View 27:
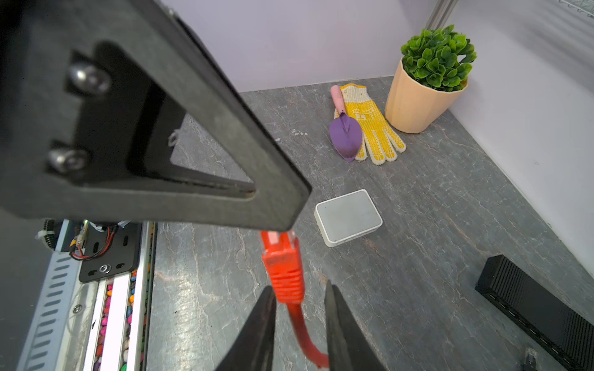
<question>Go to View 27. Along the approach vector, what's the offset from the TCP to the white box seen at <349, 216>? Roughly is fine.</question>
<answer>23 cm.</answer>
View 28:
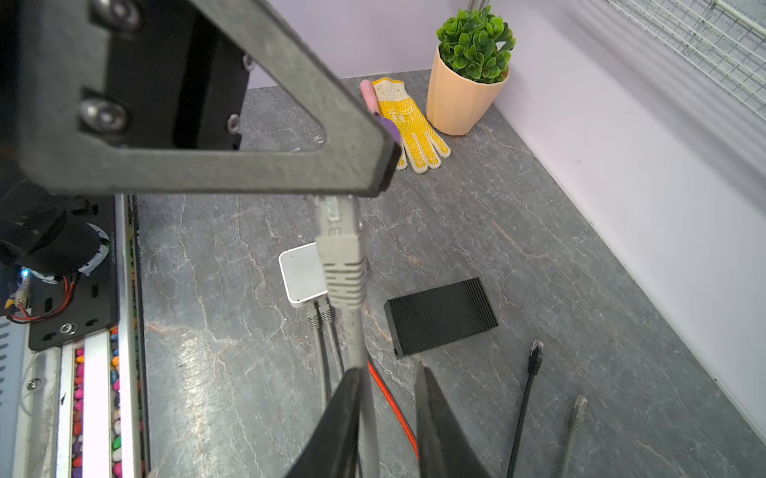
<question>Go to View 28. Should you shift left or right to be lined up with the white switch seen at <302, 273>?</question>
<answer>Left.</answer>
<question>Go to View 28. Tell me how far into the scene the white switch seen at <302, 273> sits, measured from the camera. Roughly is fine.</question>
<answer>35 cm.</answer>
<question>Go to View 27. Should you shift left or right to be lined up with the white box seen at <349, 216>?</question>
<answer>Right.</answer>
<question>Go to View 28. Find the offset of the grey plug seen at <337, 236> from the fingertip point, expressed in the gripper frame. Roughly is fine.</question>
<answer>1 cm left, then 5 cm up, then 0 cm forward.</answer>
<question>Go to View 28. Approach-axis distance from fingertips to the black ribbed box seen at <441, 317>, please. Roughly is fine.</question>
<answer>20 cm.</answer>
